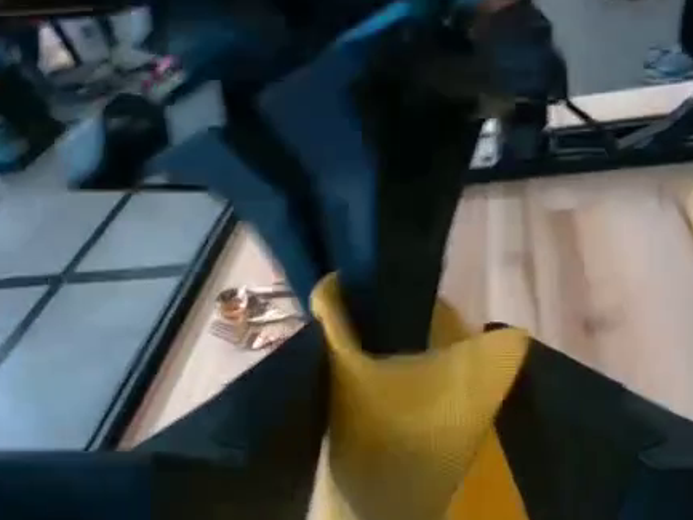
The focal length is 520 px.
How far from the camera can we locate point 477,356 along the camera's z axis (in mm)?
86

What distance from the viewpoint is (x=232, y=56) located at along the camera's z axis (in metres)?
0.116

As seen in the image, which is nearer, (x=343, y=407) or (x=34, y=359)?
(x=343, y=407)

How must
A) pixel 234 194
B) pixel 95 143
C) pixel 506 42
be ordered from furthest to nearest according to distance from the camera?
1. pixel 506 42
2. pixel 95 143
3. pixel 234 194

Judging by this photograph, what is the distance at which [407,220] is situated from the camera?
11.1 cm

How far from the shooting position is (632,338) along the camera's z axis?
40.2cm

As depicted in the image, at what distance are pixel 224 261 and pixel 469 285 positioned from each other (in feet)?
0.979

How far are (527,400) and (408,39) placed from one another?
0.217 ft

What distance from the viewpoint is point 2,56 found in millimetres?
3371

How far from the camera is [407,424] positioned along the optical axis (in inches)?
3.38

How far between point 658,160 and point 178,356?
547 mm

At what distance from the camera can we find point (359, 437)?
0.299ft

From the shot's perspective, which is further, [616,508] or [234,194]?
[234,194]

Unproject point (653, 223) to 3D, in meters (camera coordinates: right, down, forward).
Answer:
(0.297, -0.036, 0.488)

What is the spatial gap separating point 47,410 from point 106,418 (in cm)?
155.0

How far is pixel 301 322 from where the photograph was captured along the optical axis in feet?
1.692

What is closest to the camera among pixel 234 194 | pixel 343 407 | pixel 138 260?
pixel 343 407

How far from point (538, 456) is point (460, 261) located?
1.465ft

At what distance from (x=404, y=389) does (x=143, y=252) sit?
8.038ft

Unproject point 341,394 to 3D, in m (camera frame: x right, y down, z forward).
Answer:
(-0.001, 0.024, 0.092)

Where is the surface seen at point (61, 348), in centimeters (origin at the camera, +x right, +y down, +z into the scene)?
(-107.8, 33.4, 199.3)

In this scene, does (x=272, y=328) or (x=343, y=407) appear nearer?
(x=343, y=407)

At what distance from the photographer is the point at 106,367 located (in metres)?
1.840
